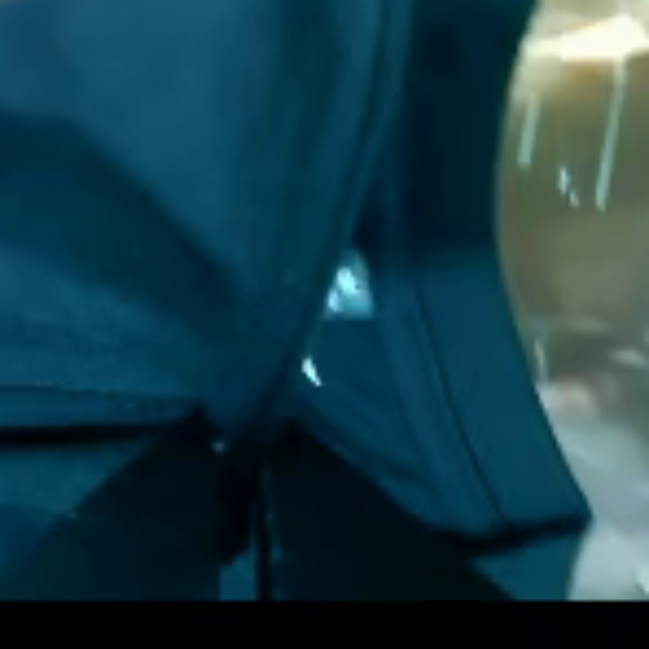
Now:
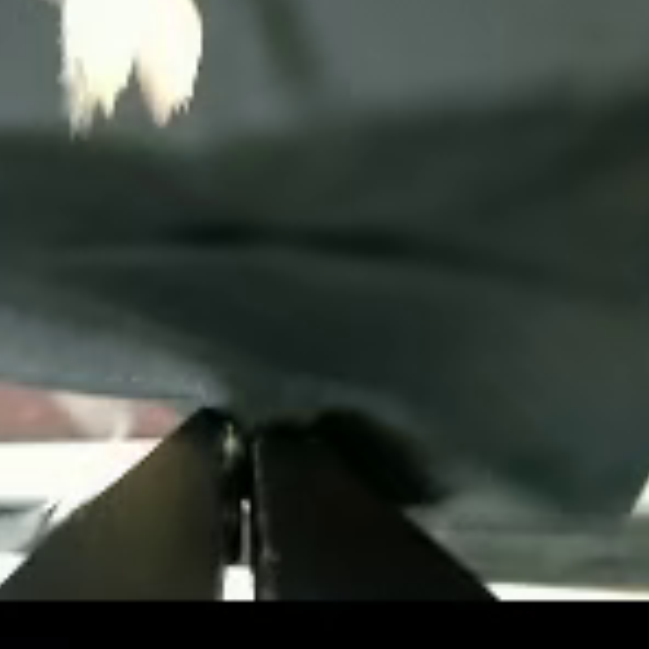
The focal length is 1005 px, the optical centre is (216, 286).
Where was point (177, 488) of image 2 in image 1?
on the gripper
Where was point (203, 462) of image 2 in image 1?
on the gripper
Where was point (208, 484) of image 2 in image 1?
on the gripper
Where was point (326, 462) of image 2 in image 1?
on the gripper
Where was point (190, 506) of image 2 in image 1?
on the gripper
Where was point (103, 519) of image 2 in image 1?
on the gripper
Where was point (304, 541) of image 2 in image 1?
on the gripper
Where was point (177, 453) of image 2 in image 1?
on the gripper
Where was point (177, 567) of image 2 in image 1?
on the gripper
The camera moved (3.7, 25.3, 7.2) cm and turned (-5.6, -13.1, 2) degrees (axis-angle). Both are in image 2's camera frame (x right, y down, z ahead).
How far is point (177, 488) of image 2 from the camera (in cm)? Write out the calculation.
Match in image 1: it moves with the camera, so can't triangulate
Depth ≈ 14.9 cm
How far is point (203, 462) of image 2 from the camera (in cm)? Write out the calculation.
Match in image 1: it moves with the camera, so can't triangulate
Depth ≈ 15.9 cm
